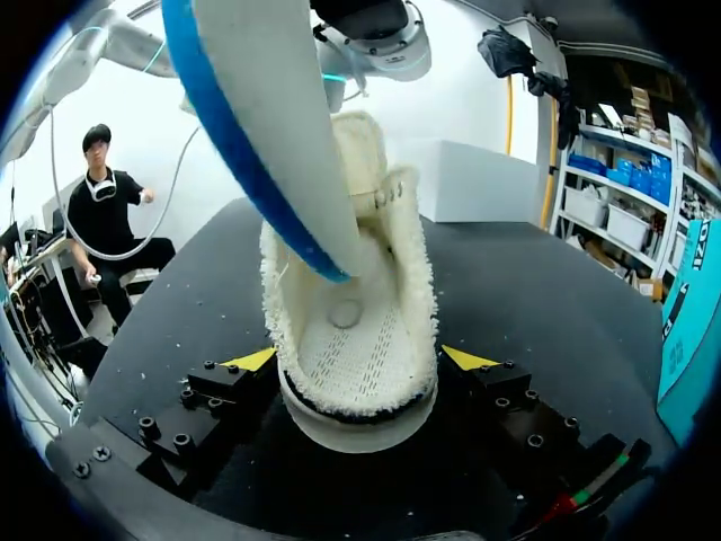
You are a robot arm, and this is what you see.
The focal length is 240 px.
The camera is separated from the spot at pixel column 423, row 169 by 0.392 m.
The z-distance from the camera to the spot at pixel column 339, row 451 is 0.080 m.
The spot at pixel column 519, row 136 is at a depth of 1.378 m.
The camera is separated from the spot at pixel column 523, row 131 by 1.351 m.
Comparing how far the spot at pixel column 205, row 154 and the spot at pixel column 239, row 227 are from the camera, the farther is the spot at pixel column 205, row 154.
